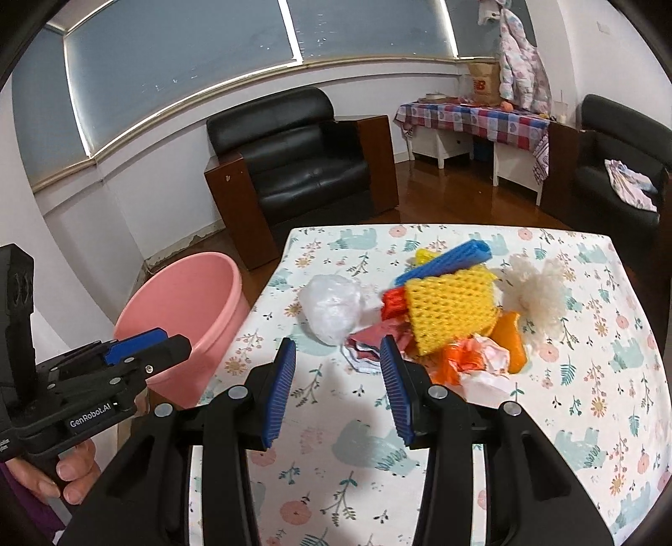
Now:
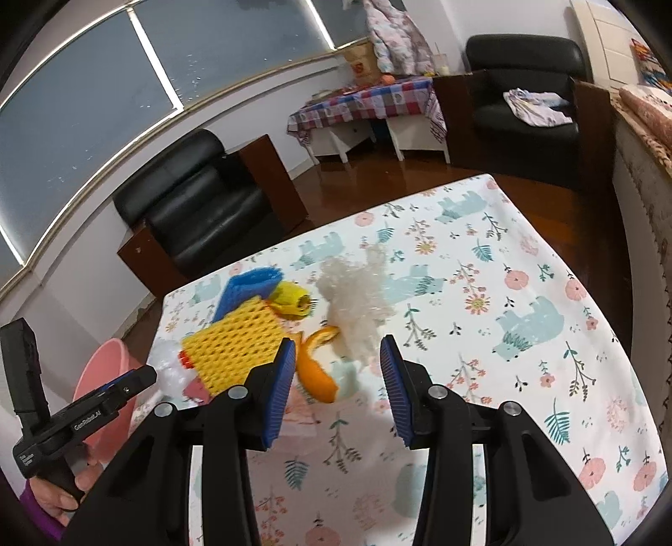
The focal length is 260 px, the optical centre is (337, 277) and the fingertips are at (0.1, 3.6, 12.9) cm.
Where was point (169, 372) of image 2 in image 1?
[333, 310]
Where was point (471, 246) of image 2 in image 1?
[597, 287]
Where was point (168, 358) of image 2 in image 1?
[341, 294]
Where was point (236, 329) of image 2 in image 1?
[462, 289]
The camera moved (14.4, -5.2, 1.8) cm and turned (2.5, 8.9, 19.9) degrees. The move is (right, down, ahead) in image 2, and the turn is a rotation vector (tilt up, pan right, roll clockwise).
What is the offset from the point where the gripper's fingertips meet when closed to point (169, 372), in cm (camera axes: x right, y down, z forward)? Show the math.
Match in image 1: (333, 310)
Lens distortion: too large to triangulate
Depth ≈ 20.5 cm
Right of the camera ≈ -16.7 cm
Down from the camera ≈ 9.5 cm
Offset = (right, down, depth) − fingertips = (-16.7, 9.5, 20.5) − (0.1, 3.6, 12.9) = (-16.8, 5.9, 7.6) cm
Between the fingers? no
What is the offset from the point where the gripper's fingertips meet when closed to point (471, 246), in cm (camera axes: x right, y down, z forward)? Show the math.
Match in image 1: (597, 287)
Lens distortion: too large to triangulate
Depth ≈ 22.3 cm
Right of the camera ≈ 12.8 cm
Down from the camera ≈ -2.9 cm
Offset = (right, down, depth) − fingertips = (12.8, -2.9, 22.3) − (0.1, 3.6, 12.9) = (12.7, -6.5, 9.4) cm
Between the fingers? no
